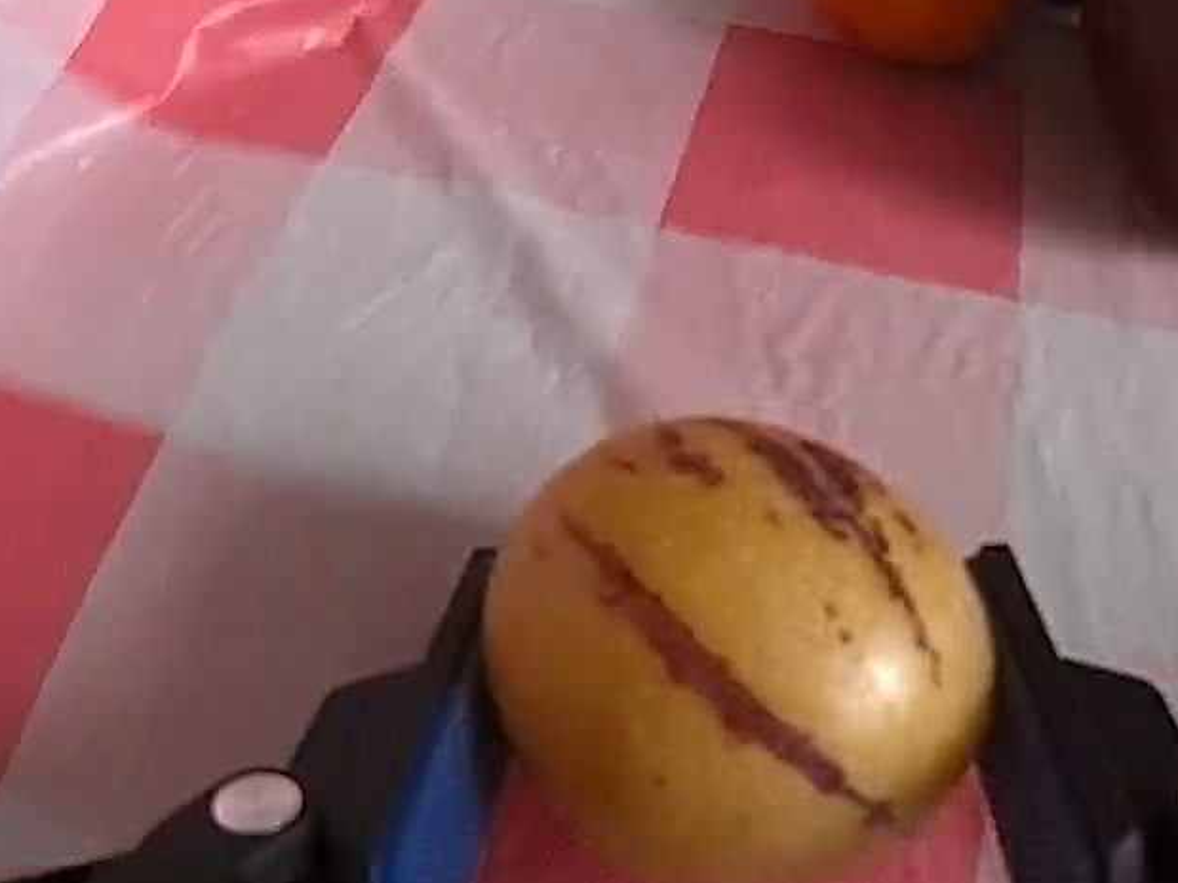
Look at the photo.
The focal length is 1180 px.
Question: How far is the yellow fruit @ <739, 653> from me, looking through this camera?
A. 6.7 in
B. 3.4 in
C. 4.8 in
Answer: B.

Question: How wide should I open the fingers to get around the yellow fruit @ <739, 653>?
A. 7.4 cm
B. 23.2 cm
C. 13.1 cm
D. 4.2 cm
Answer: D.

